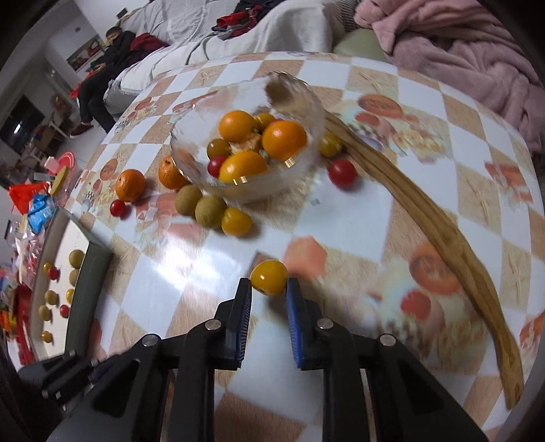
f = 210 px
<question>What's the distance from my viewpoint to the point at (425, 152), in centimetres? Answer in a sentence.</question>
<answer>The point at (425, 152) lies at roughly 14.6 cm from the camera.</answer>
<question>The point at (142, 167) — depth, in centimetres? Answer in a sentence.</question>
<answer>Along the camera's viewing axis, the point at (142, 167) is 22.7 cm out.</answer>
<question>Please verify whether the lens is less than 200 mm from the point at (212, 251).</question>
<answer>Yes.</answer>
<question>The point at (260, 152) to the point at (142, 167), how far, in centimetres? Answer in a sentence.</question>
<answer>The real-world distance between the point at (260, 152) and the point at (142, 167) is approximately 17.0 cm.</answer>
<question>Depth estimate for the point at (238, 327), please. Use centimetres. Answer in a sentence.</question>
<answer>The distance between the lens and the point at (238, 327) is 7.9 cm.</answer>
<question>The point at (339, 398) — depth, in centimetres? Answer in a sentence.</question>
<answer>The distance from the camera to the point at (339, 398) is 4.3 cm.</answer>
